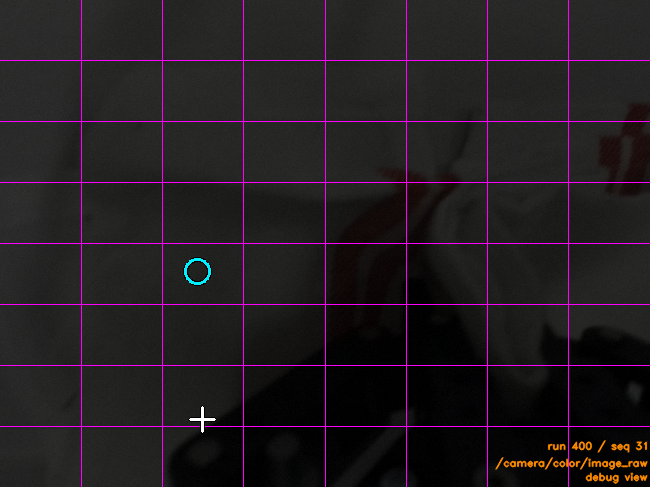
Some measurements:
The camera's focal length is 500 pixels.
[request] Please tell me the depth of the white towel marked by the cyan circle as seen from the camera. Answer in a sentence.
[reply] The picture puts the white towel marked by the cyan circle at a depth of 17.0 cm.
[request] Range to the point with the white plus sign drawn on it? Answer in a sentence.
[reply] In this image, the depth of the point with the white plus sign drawn on it is roughly 17.5 cm.
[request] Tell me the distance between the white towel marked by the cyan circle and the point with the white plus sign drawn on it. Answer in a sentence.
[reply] distance from the white towel marked by the cyan circle to the point with the white plus sign drawn on it is roughly 5.2 cm
